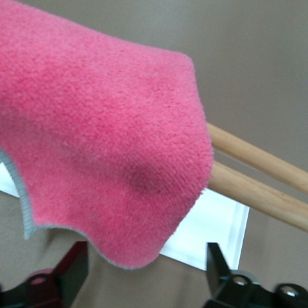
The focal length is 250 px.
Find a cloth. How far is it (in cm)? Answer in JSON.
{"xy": [97, 128], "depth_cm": 10.3}
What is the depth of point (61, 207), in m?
0.14
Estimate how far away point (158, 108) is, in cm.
10.9
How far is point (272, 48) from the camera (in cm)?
38.2
